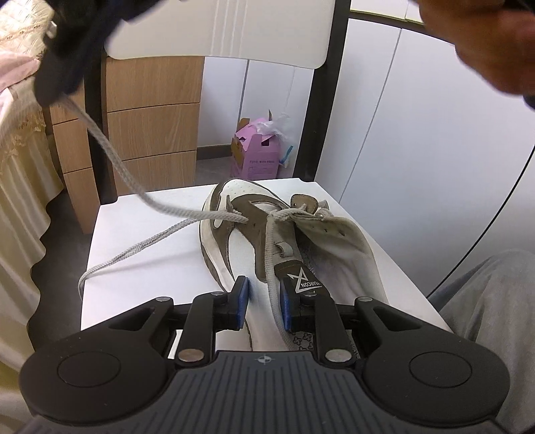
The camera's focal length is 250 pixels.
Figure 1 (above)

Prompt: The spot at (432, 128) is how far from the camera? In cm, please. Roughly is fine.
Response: About 39 cm

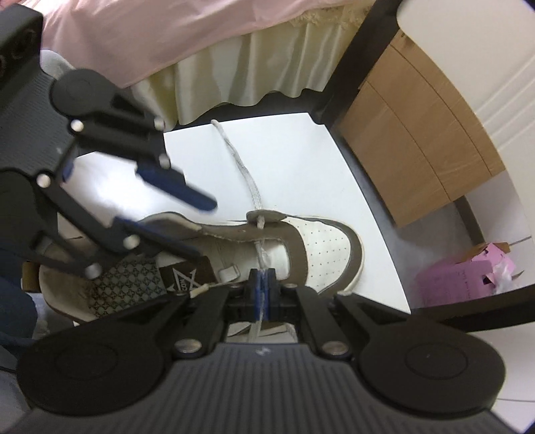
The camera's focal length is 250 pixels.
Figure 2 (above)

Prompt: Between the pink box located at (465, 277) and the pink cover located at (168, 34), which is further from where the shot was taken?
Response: The pink box

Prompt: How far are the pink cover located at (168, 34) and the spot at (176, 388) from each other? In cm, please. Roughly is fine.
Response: About 51 cm

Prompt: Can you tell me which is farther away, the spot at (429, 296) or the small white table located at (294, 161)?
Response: The spot at (429, 296)

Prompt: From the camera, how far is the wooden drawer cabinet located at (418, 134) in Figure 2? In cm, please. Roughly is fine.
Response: About 51 cm

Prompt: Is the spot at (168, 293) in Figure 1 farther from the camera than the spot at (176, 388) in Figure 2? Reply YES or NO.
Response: YES

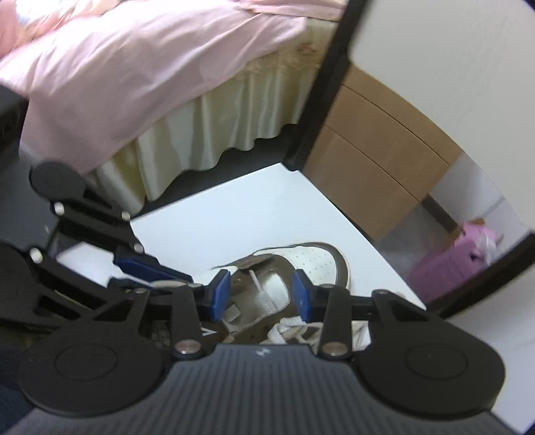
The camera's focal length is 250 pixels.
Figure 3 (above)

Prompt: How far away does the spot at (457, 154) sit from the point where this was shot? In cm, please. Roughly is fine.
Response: About 43 cm

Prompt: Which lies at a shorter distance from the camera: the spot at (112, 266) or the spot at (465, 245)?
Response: The spot at (112, 266)

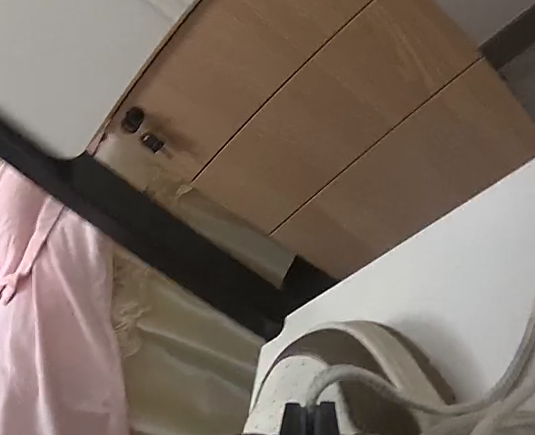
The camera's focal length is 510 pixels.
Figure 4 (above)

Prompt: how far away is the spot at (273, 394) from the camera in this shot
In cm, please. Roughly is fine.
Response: About 22 cm

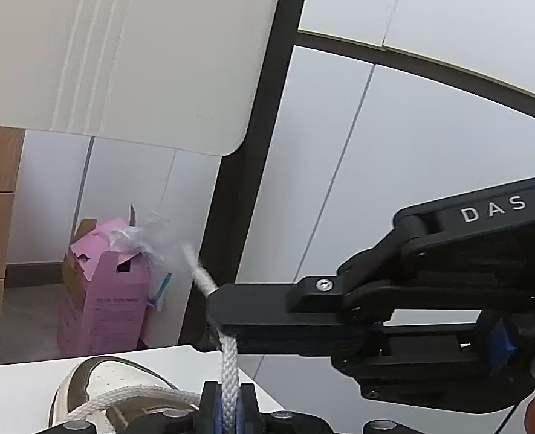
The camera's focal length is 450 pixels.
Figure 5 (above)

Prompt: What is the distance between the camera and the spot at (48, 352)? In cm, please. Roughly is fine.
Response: About 91 cm

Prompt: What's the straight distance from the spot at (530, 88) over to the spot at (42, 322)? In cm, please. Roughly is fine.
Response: About 111 cm

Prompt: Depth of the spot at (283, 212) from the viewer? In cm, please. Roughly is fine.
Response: About 68 cm

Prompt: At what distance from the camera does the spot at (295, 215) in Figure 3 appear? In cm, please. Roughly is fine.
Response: About 33 cm

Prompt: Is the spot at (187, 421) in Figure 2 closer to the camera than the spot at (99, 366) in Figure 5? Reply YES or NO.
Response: YES

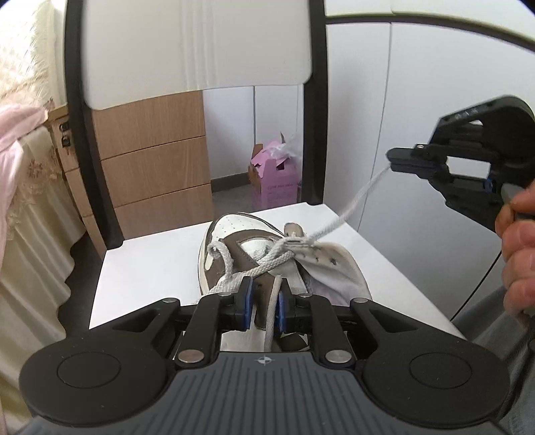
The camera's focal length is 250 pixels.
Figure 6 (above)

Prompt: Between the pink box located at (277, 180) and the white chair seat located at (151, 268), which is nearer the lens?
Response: The white chair seat

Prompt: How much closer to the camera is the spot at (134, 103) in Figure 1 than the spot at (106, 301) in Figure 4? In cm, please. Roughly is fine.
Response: 12 cm

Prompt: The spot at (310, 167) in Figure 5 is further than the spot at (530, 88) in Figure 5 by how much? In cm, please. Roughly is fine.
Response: About 21 cm

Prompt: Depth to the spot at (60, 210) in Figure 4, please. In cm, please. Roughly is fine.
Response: About 71 cm

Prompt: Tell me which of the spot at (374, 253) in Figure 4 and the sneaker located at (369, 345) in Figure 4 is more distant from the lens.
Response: The spot at (374, 253) in Figure 4

